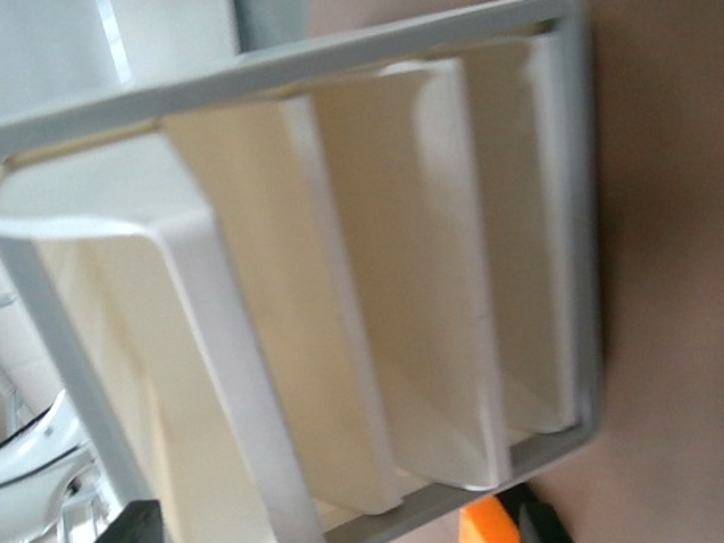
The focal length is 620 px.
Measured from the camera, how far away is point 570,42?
0.315m

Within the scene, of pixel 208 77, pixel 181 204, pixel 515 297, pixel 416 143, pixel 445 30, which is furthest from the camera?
pixel 515 297

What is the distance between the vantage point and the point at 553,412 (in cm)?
40.4

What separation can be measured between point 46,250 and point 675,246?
0.961 ft

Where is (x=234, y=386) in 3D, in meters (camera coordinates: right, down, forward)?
(-0.040, 0.036, 0.192)

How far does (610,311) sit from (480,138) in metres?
0.133

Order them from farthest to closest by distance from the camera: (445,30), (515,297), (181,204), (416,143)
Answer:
1. (515,297)
2. (416,143)
3. (445,30)
4. (181,204)

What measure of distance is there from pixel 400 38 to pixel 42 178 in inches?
6.26

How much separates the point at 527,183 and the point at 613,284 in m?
0.079

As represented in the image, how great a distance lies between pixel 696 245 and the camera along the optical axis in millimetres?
292

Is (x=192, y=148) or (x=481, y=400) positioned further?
(x=481, y=400)

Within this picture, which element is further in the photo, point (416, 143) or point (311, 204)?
point (416, 143)

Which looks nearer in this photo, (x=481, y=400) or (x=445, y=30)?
(x=445, y=30)

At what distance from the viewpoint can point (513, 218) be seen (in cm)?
35.5

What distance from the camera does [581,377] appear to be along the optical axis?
39.0cm

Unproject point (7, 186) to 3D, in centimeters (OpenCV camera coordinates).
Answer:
(-12.7, -3.0, 22.5)

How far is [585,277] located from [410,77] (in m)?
0.162

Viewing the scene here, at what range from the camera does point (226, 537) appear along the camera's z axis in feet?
1.096

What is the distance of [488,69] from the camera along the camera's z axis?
316 millimetres

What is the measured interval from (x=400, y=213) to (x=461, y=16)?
10.3 centimetres

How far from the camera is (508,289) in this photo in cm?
37.9

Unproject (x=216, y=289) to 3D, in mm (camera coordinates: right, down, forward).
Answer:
(-43, 6, 182)

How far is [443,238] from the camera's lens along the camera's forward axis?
13.08 inches
